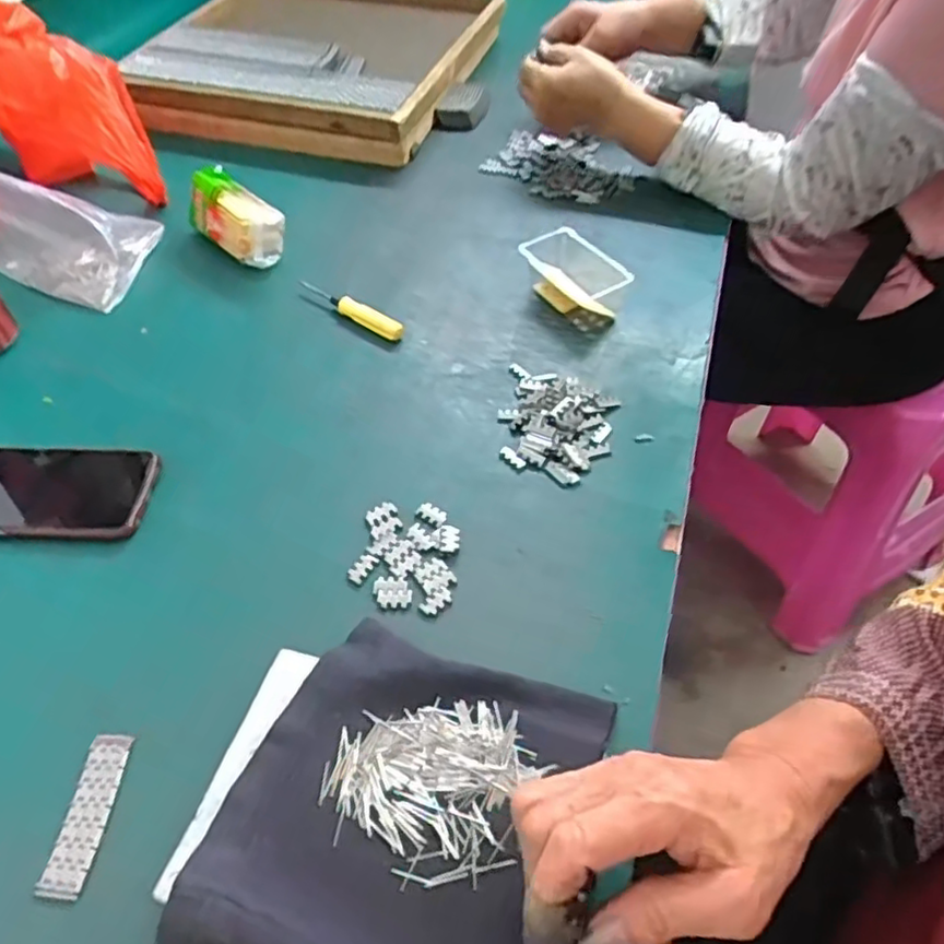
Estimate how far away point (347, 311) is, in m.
0.641
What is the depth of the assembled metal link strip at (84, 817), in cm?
38.4
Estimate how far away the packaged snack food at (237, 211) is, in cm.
71.6
